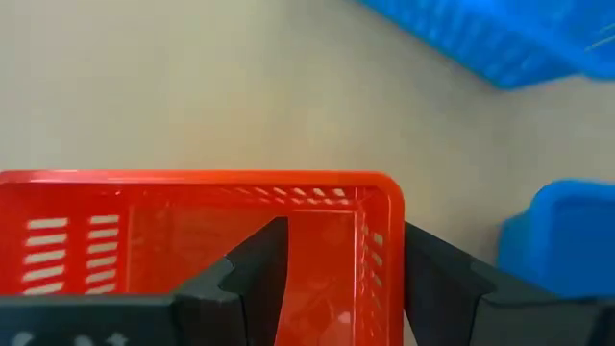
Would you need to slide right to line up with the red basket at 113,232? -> No.
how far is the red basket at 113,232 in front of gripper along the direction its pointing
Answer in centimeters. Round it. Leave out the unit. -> 3
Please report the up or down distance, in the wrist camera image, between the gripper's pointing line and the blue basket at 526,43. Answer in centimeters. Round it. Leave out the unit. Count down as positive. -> -6
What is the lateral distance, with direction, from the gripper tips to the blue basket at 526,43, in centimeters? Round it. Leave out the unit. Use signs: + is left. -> -6
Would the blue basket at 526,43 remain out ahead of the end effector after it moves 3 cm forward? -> No.
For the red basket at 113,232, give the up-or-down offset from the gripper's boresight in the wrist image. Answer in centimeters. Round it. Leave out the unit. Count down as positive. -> 2
